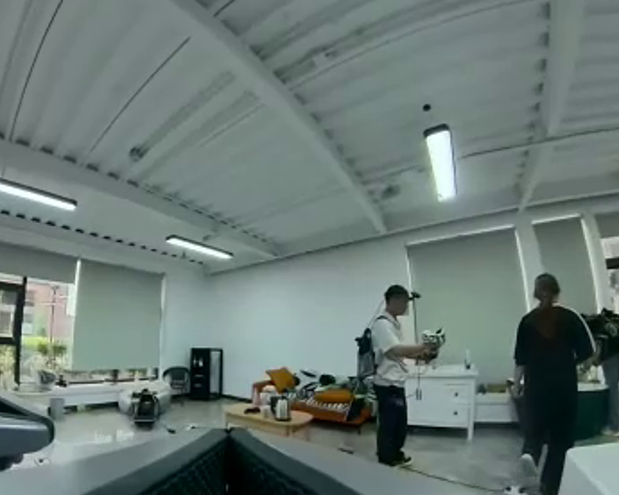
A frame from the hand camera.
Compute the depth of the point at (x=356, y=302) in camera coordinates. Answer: 426.1 cm
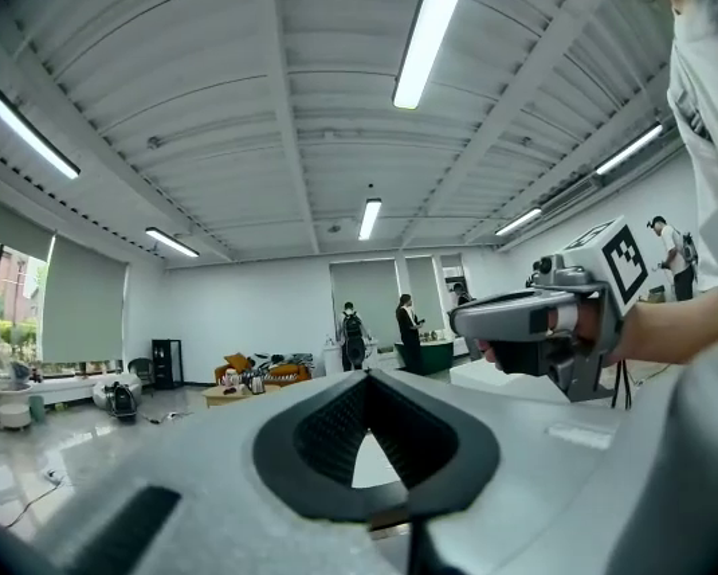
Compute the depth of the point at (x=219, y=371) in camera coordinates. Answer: 324.0 cm
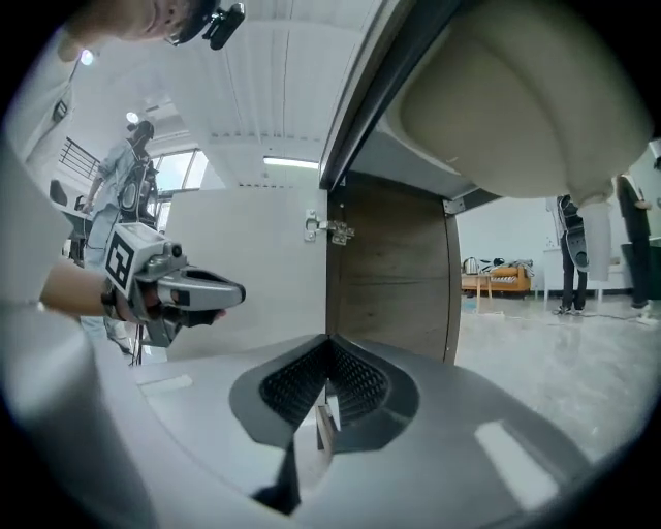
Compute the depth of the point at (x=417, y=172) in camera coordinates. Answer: 33.1 cm
